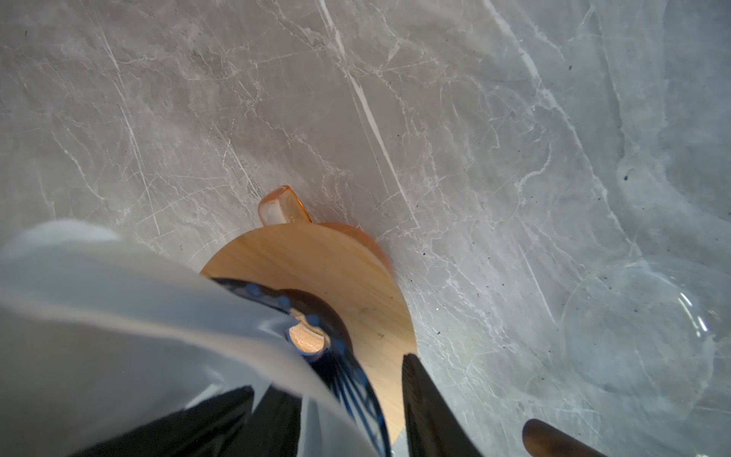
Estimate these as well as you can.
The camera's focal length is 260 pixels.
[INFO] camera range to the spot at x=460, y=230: 20.9 centimetres
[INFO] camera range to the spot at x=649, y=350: 19.5 centimetres
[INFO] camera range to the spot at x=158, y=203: 24.0 centimetres
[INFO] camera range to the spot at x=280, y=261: 12.3 centimetres
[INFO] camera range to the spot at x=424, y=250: 21.2 centimetres
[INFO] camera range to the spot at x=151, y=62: 23.7 centimetres
